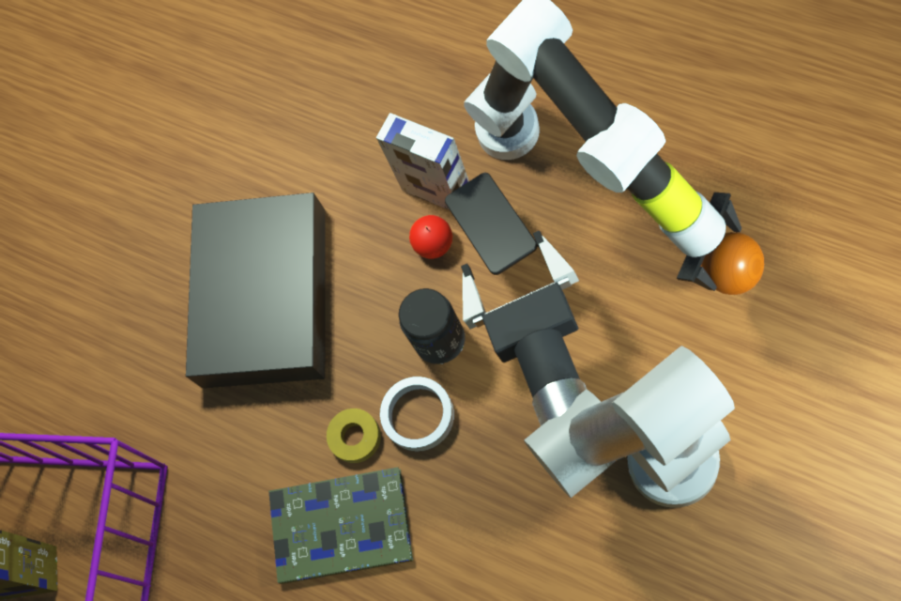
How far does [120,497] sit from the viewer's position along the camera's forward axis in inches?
67.31

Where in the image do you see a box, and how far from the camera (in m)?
(257, 291), 1.704 m

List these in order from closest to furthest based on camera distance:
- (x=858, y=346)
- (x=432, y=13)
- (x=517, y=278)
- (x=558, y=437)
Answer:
(x=558, y=437)
(x=858, y=346)
(x=517, y=278)
(x=432, y=13)

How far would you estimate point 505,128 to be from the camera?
1.682m

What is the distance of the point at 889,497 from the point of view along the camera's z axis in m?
1.544

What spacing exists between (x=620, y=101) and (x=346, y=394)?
1.889 feet

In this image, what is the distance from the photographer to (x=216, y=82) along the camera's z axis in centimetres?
190.2

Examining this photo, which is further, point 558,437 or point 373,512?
point 373,512

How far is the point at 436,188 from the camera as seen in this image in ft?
5.584

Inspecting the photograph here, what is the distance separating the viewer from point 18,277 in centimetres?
184.8

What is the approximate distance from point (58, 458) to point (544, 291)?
2.336 feet

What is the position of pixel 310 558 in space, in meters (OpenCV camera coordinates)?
(-0.185, 0.340, 1.623)

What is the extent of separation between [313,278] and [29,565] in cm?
53.1

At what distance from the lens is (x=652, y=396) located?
50.63 inches

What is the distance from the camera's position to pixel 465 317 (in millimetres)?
1567

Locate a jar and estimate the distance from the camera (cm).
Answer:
[431,326], 158.5 cm

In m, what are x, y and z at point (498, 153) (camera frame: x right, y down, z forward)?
(0.069, -0.210, 1.759)

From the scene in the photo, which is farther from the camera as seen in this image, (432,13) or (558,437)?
(432,13)

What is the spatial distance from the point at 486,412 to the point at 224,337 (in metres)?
0.373
